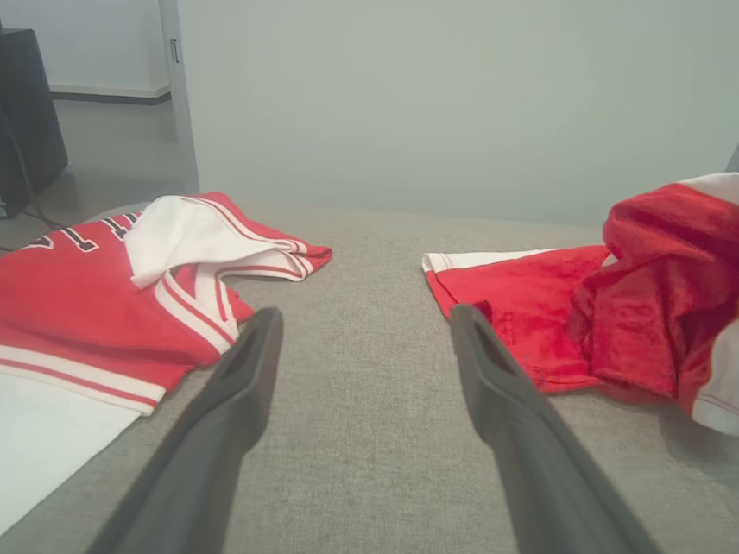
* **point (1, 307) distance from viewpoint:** 243 millimeters
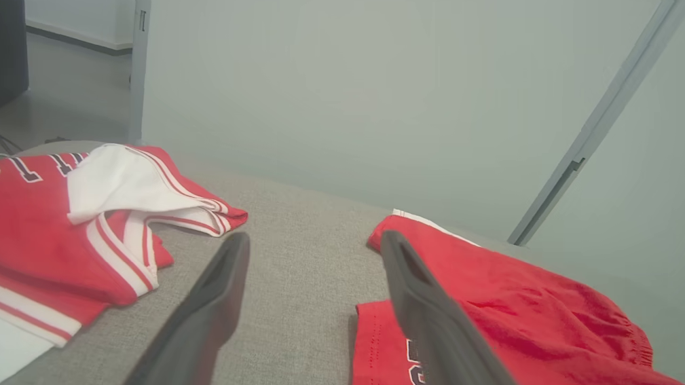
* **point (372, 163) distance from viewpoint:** 778 millimeters
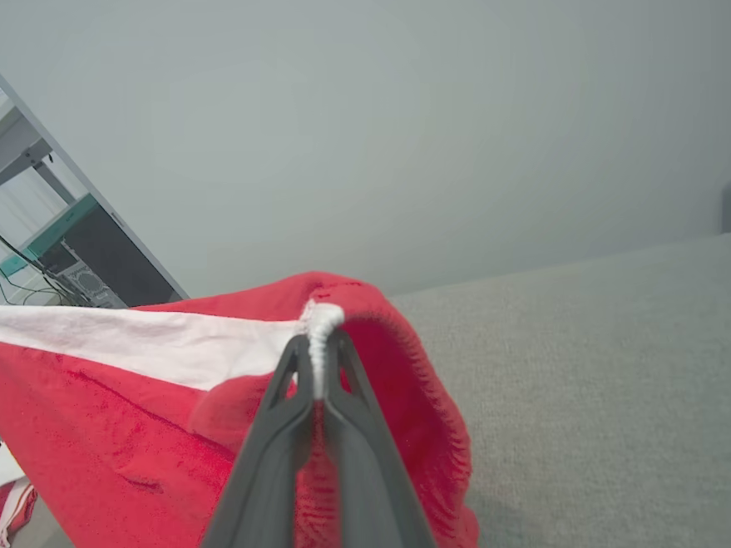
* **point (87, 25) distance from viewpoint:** 516 millimeters
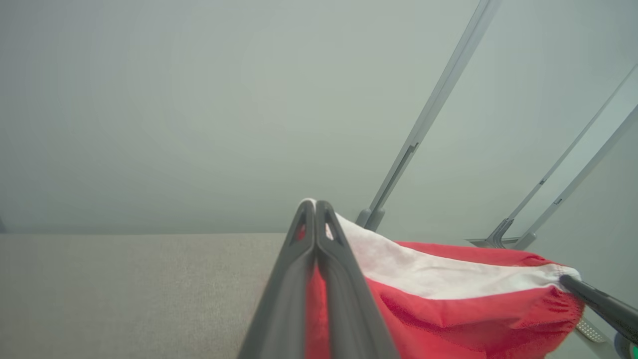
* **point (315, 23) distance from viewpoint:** 461 millimeters
